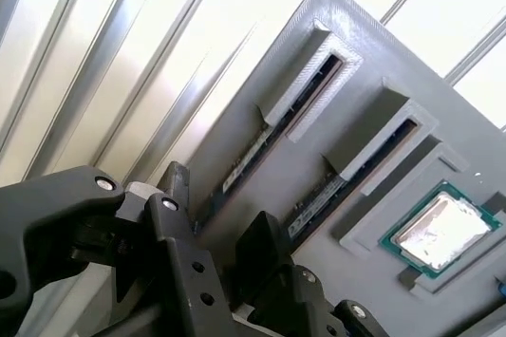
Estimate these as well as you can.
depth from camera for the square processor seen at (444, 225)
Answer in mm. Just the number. 159
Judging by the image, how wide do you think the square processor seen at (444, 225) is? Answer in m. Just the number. 0.036
